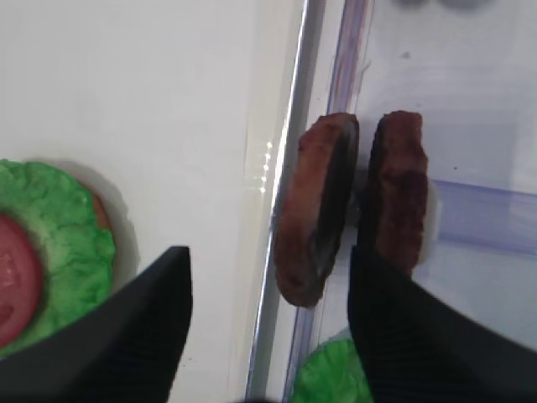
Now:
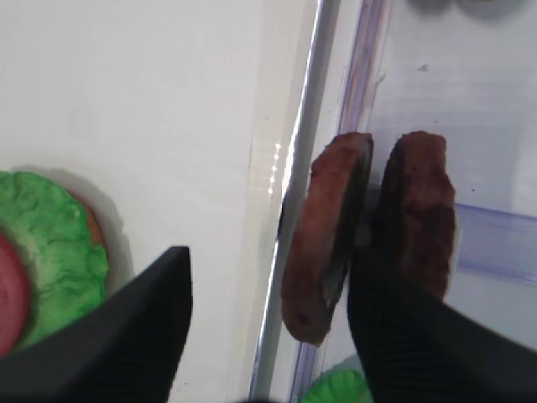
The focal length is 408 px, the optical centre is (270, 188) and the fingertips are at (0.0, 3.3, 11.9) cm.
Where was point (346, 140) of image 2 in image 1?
[330, 119]
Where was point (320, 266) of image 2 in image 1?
[308, 230]
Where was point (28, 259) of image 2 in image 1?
[40, 243]
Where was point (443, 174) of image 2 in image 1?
[418, 145]
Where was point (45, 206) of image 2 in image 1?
[55, 194]
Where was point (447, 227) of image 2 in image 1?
[421, 191]
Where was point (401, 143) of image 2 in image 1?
[382, 122]
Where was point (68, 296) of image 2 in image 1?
[77, 278]
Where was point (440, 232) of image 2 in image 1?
[414, 195]
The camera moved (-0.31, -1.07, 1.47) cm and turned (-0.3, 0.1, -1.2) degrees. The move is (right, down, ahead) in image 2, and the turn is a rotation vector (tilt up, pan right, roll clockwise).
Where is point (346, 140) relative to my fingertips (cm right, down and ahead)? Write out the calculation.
In image 1: (330, 119)
Lens distortion: small
Corrected for the turn = (330, 119) rotated by (0.3, -0.1, 1.2) degrees = (331, 118)
Shift in y = 118 - 140 = -22 px
Pixels from centre = 118 - 188 = -70 px
Depth = (focal length * move down - pixels from centre * move ahead) / shift = (408 * (-1.07) - (-70) * 1.47) / (-22) = (-436.56 - (-102.9)) / (-22) = -333.66 / (-22) = 15.2 cm
Right of the camera = (x - centre x) * depth / focal length = (346 - 270) * 15.2 / 408 = 2.8 cm
Down from the camera = (y - centre y) * depth / focal length = (140 - 188) * 15.2 / 408 = -1.8 cm
From the fingertips = (right, down, depth) - fingertips = (2.8, -1.8, 15.2) - (0.0, 3.3, 11.9) = (2.8, -5.1, 3.3) cm
Between the fingers? no
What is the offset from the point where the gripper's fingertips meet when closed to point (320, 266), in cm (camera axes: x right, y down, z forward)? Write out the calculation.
In image 1: (308, 230)
Lens distortion: small
Corrected for the turn = (308, 230) rotated by (0.3, -0.1, 1.2) degrees = (306, 229)
Shift in y = 229 - 266 = -37 px
Pixels from centre = 229 - 188 = 41 px
Depth = (focal length * move down - pixels from centre * move ahead) / shift = (408 * (-1.07) - 41 * 1.47) / (-37) = (-436.56 - 60.27) / (-37) = -496.83 / (-37) = 13.4 cm
Right of the camera = (x - centre x) * depth / focal length = (320 - 270) * 13.4 / 408 = 1.6 cm
Down from the camera = (y - centre y) * depth / focal length = (266 - 188) * 13.4 / 408 = 2.6 cm
From the fingertips = (right, down, depth) - fingertips = (1.6, 2.6, 13.4) - (0.0, 3.3, 11.9) = (1.6, -0.7, 1.5) cm
Between the fingers? no
